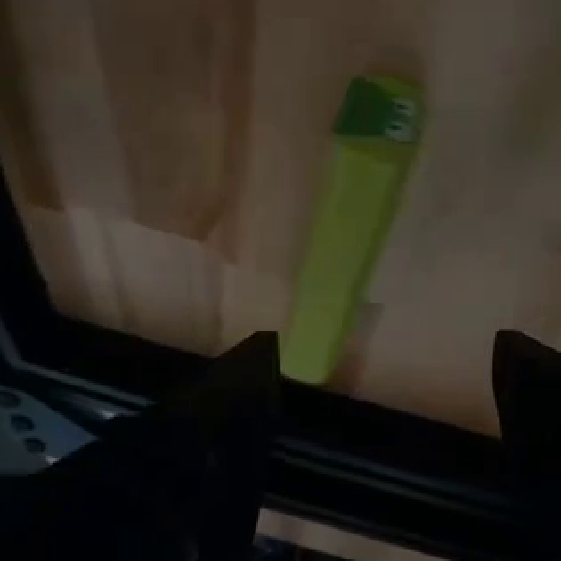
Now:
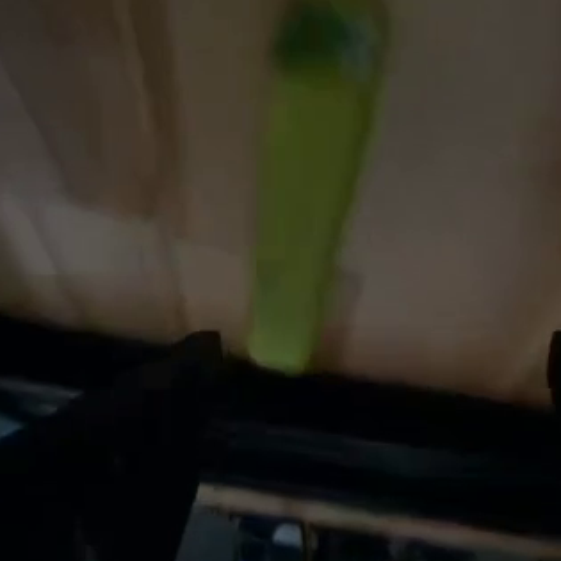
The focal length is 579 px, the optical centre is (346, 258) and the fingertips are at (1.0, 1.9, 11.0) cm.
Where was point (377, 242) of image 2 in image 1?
[400, 279]
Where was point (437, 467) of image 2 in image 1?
[433, 493]
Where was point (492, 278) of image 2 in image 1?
[498, 318]
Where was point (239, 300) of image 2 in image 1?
[273, 317]
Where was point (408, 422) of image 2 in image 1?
[411, 447]
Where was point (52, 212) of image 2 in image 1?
[122, 229]
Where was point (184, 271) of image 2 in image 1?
[227, 289]
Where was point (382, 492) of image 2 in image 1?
[380, 513]
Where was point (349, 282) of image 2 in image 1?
[370, 310]
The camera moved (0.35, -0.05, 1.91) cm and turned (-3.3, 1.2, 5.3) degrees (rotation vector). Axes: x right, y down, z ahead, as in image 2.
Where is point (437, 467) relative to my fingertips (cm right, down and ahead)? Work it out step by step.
Match in image 1: (433, 493)
Lens distortion: small
Corrected for the turn = (433, 493) rotated by (3.3, -1.2, -5.3) degrees = (438, 446)
Disparity in y = 446 − 467 = -21 px
Pixels from centre = 446 − 258 = 188 px
Depth = (focal length × move down − pixels from centre × move ahead) ÷ disparity = (579 × (-0.05) − 188 × 1.91) ÷ (-21) = (-28.95 − 359.08) ÷ (-21) = -388.03 ÷ (-21) = 18.5 cm
Right of the camera = (x − centre x) × depth ÷ focal length = (437 − 346) × 18.5 ÷ 579 = 2.9 cm
Down from the camera = (y − centre y) × depth ÷ focal length = (467 − 258) × 18.5 ÷ 579 = 6.7 cm
From the fingertips = (right, down, depth) − fingertips = (2.9, 6.7, 18.5) − (1.0, 1.9, 11.0) = (1.9, 4.8, 7.5) cm
Would the fingertips close on that exact spot? no
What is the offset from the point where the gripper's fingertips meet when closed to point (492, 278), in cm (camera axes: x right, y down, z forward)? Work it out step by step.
Match in image 1: (498, 318)
Lens distortion: small
Corrected for the turn = (498, 318) rotated by (3.3, -1.2, -5.3) degrees = (488, 271)
Disparity in y = 271 − 278 = -7 px, too small to triangulate
Depth ≈ 12.7 cm
Right of the camera = (x − centre x) × depth ÷ focal length = (492 − 346) × 12.7 ÷ 579 = 3.2 cm
Down from the camera = (y − centre y) × depth ÷ focal length = (278 − 258) × 12.7 ÷ 579 = 0.4 cm
From the fingertips = (right, down, depth) − fingertips = (3.2, 0.4, 12.7) − (1.0, 1.9, 11.0) = (2.2, -1.5, 1.7) cm
Would the fingertips close on that exact spot? no
